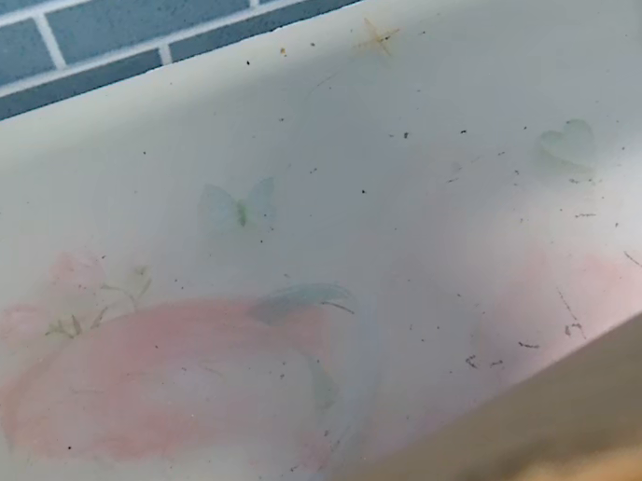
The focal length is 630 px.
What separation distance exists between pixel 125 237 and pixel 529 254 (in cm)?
22.5

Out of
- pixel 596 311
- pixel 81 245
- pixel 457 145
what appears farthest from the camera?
pixel 457 145

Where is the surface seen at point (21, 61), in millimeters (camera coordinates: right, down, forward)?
(-180, -96, 398)

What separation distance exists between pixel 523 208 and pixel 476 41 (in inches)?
4.92

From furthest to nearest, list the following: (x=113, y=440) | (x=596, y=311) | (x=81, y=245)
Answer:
(x=81, y=245) > (x=596, y=311) > (x=113, y=440)

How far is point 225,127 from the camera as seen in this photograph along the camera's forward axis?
397mm

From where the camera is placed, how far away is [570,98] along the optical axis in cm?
40.7

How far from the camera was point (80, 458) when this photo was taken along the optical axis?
29.1 cm

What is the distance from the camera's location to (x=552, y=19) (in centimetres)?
44.4

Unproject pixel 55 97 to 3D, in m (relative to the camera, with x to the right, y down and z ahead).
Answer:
(-0.172, -0.082, 0.423)

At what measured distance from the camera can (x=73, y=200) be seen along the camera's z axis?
0.369 m

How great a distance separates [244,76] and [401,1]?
0.121 metres

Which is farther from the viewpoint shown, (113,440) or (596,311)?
(596,311)

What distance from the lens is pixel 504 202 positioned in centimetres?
36.7

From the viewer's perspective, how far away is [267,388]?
0.309 m

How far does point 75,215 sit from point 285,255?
0.123 m

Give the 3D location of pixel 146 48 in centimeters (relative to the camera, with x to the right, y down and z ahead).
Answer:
(-11.3, -11.1, 42.6)

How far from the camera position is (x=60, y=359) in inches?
12.51

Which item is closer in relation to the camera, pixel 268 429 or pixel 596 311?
pixel 268 429

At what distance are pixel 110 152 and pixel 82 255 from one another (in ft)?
0.222

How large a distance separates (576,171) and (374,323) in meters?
0.153

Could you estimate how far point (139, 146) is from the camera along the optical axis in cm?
38.9
